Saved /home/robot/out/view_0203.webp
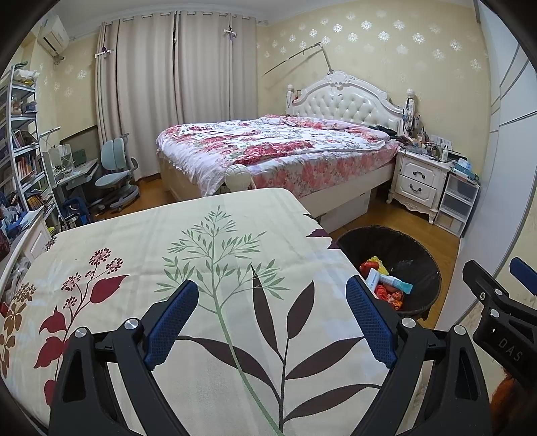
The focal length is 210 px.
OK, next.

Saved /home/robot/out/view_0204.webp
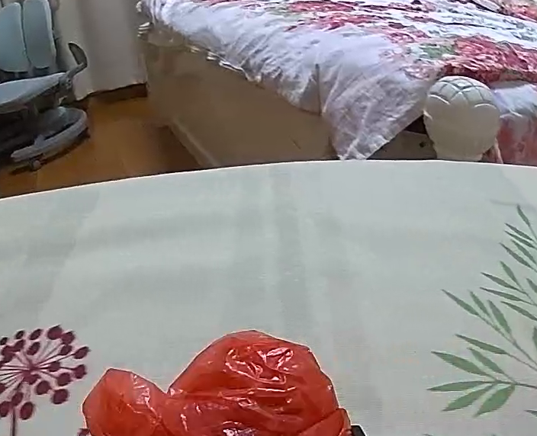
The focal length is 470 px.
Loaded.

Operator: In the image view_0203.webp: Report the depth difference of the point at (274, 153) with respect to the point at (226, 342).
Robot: Looks like 67.6 cm.
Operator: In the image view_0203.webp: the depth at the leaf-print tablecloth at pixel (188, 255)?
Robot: Roughly 31.6 cm.
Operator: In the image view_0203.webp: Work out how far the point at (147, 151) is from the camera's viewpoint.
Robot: Roughly 236.0 cm.
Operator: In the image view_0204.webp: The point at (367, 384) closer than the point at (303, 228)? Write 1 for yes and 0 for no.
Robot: 1
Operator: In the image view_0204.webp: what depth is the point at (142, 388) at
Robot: It's 9.9 cm away.
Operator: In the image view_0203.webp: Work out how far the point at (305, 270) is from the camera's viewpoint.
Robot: Close to 29.2 cm.
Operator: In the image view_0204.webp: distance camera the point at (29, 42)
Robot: Roughly 200.1 cm.
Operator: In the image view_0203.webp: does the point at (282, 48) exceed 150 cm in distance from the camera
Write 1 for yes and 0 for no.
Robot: 1
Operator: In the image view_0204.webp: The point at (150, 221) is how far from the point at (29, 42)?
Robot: I get 223.6 cm.
